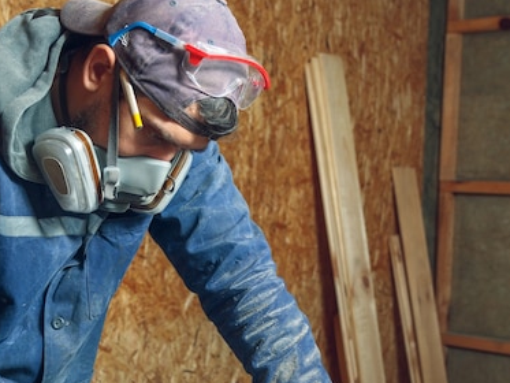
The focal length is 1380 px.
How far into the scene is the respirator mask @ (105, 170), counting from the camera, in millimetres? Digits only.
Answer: 1437
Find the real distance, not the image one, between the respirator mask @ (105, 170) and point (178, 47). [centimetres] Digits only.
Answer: 15.4
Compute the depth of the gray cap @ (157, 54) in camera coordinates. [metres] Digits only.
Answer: 1.383
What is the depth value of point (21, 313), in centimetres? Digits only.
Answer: 150.7
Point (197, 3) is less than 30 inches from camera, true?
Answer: nope
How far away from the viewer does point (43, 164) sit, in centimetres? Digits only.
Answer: 141.5
